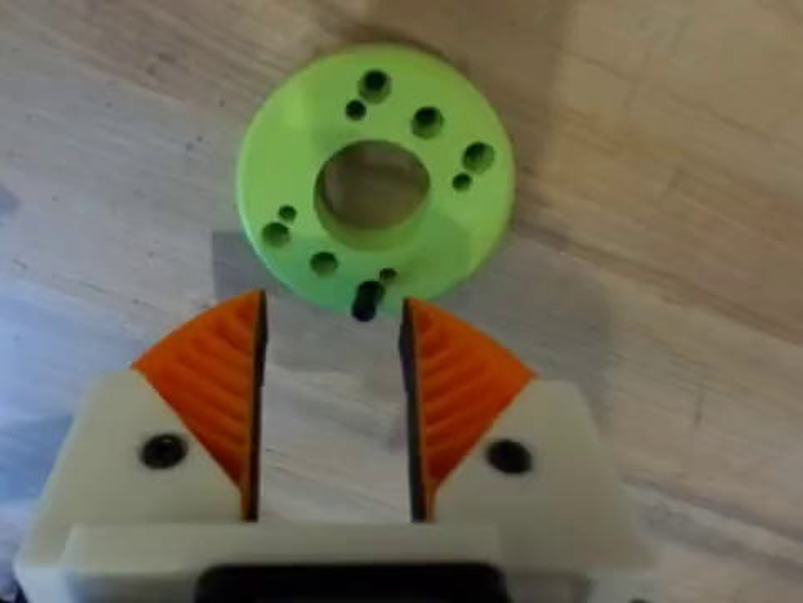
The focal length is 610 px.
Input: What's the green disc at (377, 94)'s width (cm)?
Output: My estimate is 8.7 cm.
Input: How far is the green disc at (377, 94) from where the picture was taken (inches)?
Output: Maybe 7.2 in.
